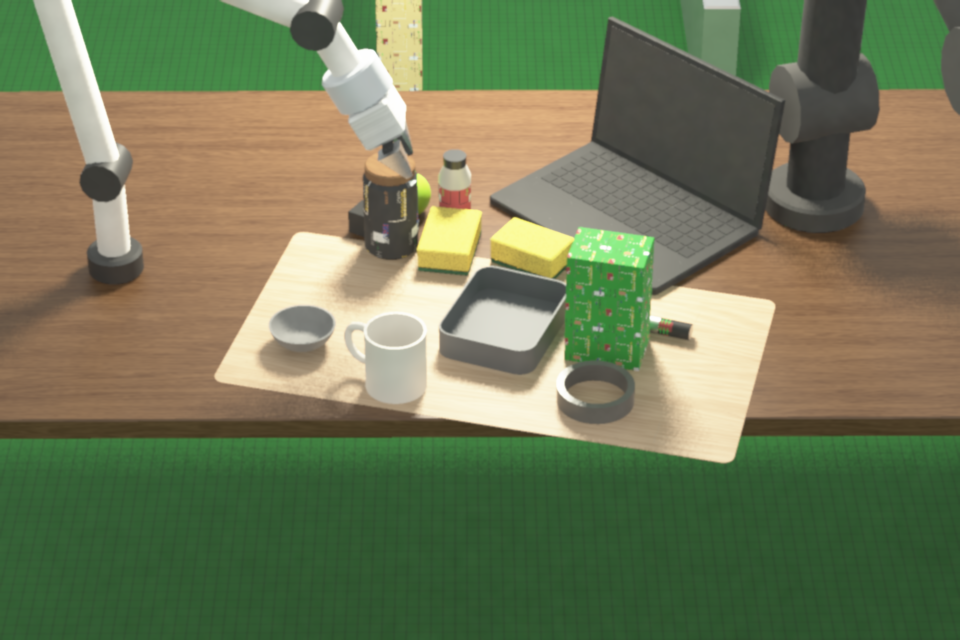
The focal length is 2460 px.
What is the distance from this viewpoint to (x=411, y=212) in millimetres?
3131

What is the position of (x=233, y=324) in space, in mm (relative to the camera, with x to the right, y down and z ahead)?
(-306, 6, 3052)

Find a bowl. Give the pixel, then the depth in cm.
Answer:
(302, 327), 303.7 cm

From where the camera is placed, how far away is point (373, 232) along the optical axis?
3143mm

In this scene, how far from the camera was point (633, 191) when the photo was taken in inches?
128.93

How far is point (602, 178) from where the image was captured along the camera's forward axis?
10.829 ft

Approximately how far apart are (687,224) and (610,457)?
2.292 ft

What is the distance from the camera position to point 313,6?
112.85 inches

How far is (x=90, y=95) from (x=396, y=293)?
17.91 inches

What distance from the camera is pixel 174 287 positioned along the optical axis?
311.6 centimetres

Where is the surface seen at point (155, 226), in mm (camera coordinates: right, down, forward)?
(-426, -123, 3229)

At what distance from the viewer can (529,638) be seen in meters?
3.489

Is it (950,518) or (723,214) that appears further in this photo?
(950,518)

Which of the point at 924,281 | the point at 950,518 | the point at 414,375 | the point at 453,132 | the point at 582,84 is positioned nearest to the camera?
the point at 414,375

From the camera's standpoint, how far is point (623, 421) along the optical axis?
289.6cm

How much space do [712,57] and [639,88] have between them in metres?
1.312

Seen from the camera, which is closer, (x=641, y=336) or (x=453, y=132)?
(x=641, y=336)

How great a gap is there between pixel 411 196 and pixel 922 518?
105.6cm
